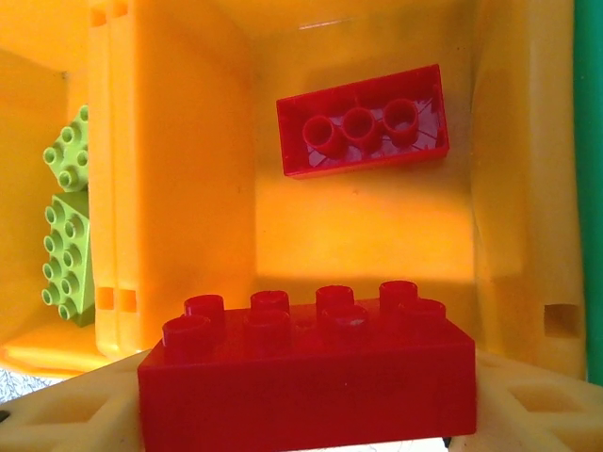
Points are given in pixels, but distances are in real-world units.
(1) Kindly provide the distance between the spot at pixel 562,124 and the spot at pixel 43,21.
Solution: 20cm
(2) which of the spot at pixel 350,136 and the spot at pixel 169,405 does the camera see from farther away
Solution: The spot at pixel 350,136
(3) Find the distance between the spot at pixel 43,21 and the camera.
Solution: 16cm
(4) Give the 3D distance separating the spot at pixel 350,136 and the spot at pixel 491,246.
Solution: 6cm
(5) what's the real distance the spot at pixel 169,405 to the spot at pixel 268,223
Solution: 12cm
